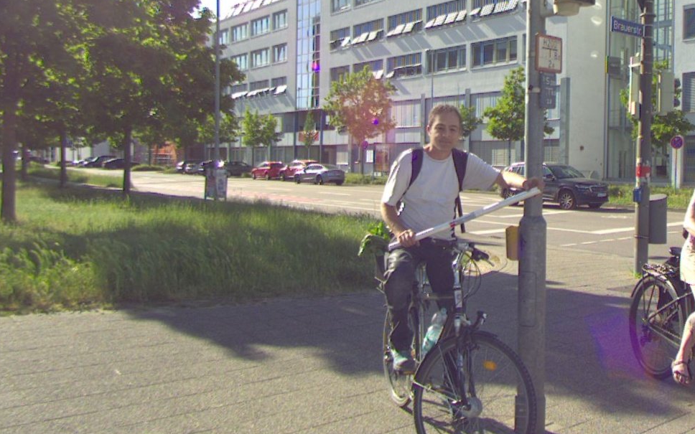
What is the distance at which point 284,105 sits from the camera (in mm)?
77367

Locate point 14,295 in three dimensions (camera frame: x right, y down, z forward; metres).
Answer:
(-3.04, 0.68, 7.08)

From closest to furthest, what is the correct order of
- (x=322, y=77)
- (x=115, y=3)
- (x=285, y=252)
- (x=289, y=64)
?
(x=285, y=252) < (x=115, y=3) < (x=322, y=77) < (x=289, y=64)

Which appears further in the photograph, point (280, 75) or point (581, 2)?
point (280, 75)

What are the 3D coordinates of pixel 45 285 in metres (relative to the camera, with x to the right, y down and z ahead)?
(-2.88, 0.62, 7.38)

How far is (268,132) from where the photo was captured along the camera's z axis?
212 ft

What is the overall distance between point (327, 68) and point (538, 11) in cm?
6763

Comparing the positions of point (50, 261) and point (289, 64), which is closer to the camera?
point (50, 261)

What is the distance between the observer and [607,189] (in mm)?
24534

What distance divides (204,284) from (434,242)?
4.35 m

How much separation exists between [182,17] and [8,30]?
415 inches

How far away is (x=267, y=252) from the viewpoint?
9518mm

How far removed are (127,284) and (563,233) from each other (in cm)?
1167

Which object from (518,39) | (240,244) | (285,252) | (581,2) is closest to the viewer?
(581,2)

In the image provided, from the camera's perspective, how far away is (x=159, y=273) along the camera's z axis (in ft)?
25.8

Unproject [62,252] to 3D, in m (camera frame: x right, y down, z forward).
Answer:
(-3.20, 0.37, 8.63)

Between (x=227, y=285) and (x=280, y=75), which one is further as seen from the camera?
(x=280, y=75)

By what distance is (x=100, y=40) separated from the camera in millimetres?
16338

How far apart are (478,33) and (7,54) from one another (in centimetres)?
3954

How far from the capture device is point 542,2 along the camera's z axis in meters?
3.86

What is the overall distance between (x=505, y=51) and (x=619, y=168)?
39.2ft

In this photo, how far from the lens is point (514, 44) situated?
4957 cm

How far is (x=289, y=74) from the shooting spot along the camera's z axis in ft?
250
